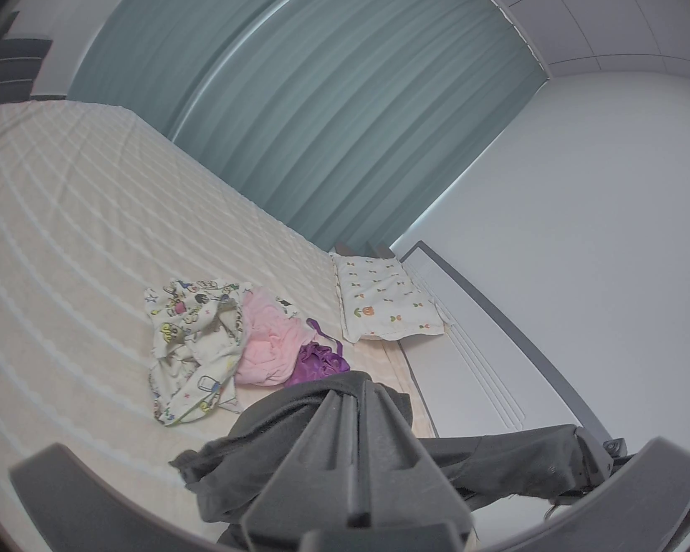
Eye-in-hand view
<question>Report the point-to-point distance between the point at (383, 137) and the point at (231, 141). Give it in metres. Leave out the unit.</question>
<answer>1.03</answer>
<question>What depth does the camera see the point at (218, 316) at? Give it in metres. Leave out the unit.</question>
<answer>0.35</answer>
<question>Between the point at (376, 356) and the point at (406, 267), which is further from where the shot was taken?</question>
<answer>point at (406, 267)</answer>
